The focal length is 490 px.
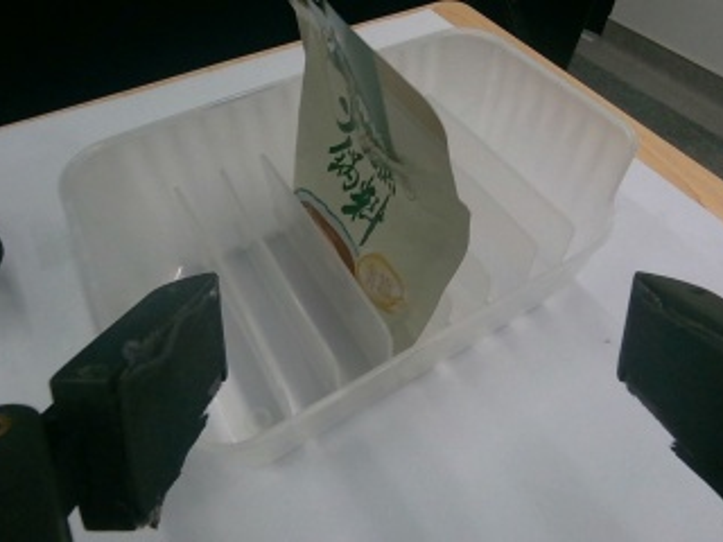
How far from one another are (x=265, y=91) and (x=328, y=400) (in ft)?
0.504

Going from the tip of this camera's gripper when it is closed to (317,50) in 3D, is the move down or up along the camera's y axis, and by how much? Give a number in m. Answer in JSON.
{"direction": "up", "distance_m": 0.096}

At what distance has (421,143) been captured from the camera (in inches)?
6.04

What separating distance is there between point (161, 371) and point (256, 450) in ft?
0.450

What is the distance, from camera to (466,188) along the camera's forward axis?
0.818ft

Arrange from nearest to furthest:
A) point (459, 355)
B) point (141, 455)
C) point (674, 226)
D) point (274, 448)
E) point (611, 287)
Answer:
point (141, 455), point (274, 448), point (459, 355), point (611, 287), point (674, 226)

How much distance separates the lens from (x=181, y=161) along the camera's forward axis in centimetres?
24.7

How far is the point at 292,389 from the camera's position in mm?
247

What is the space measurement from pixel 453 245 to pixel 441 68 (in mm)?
164

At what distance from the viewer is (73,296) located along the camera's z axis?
0.284 m

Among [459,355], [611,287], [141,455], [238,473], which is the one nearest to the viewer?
[141,455]

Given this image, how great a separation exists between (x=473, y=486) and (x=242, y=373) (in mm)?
124

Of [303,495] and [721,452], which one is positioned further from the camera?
[303,495]

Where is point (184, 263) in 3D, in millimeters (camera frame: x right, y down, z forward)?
(-102, -5, 289)

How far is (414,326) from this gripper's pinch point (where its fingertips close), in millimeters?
98

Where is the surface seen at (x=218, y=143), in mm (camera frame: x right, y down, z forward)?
(-72, -64, 250)

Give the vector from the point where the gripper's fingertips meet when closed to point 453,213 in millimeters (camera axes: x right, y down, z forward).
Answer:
(17, -26, 51)

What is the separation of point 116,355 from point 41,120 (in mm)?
401

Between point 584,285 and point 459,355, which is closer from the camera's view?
point 459,355

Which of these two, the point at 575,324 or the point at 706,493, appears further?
the point at 575,324

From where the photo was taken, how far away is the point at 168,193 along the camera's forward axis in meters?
0.253

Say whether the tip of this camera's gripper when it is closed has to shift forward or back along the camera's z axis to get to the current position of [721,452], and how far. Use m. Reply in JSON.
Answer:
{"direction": "back", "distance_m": 0.044}

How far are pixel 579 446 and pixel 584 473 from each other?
12 millimetres

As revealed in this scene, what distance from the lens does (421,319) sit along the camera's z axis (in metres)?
0.202

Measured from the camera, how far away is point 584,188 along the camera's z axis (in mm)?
252

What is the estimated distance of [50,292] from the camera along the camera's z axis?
0.286 m

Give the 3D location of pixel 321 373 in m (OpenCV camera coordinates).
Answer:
(-0.020, 0.052, 0.250)
